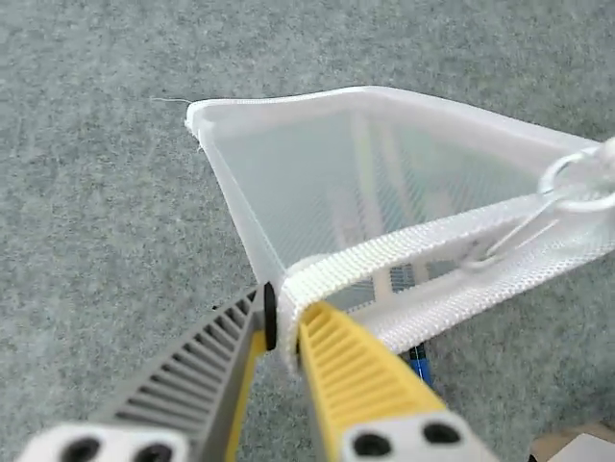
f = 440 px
Depth reading at the pouch at (317, 164)? -> 25.0 cm
Taking the spot at (286, 349) as the reference, how far behind it is the spot at (313, 52) in depth? -> 18.8 cm
Need depth of the spot at (36, 27) from the camera. -> 27.5 cm
I want to know how far the spot at (86, 60) is from the camera. -> 27.6 cm
Based on this photo, what's the distance between the spot at (604, 384) and the pouch at (317, 164)? -> 24.7 cm
Could you tell me how far apart the spot at (86, 60) and the spot at (188, 135) really are? -> 7.9 cm
Estimate the distance between the camera and the spot at (188, 135). -> 27.8 cm
